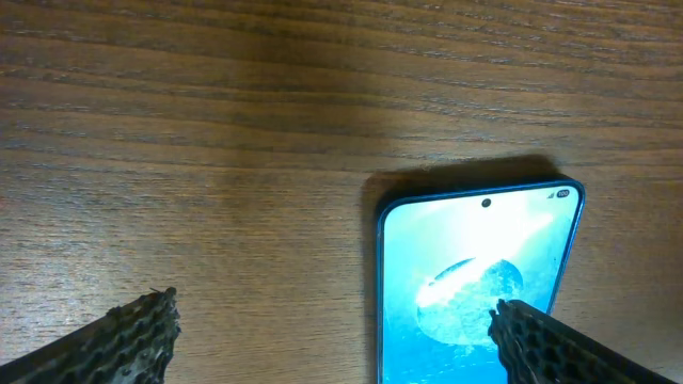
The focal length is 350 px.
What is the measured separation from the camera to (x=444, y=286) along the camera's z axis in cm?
13.1

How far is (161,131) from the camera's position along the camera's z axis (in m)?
0.100

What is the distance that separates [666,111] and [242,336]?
180 millimetres

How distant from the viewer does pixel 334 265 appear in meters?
0.130

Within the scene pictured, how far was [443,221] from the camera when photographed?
0.388 ft

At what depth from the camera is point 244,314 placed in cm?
13.3

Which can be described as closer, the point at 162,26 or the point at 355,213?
the point at 162,26

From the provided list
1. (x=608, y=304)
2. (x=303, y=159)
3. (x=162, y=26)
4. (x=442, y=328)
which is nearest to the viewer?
(x=162, y=26)

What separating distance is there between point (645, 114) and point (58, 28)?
0.185 m

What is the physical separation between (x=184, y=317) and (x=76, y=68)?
0.089 metres

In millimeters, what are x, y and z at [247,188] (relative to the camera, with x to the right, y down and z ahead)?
(-30, -1, 111)

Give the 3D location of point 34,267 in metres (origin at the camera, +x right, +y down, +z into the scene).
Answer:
(-0.099, 0.024, 0.110)

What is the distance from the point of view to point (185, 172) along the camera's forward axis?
0.347 feet

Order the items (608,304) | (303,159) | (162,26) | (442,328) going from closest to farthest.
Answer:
(162,26), (303,159), (442,328), (608,304)

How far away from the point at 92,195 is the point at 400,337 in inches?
4.74

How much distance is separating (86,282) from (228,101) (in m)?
0.080

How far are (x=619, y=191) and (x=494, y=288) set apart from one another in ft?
0.210

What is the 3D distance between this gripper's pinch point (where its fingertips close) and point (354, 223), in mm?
37

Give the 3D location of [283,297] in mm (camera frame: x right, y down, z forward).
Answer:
(-22, 40, 132)

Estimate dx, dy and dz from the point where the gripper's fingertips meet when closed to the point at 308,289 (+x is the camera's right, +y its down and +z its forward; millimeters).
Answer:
(-12, 3, 37)

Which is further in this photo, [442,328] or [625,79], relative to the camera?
[442,328]

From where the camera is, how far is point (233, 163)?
10.7 cm

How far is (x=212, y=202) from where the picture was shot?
111 millimetres

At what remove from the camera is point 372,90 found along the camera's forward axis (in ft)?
0.342

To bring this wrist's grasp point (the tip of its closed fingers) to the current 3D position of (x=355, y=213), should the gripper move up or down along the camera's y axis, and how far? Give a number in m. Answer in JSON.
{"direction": "up", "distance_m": 0.026}

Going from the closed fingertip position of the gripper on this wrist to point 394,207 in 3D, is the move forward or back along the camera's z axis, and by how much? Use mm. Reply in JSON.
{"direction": "forward", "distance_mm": 18}
